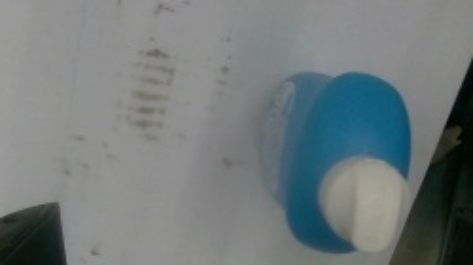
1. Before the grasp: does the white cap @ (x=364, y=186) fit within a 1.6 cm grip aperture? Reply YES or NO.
NO
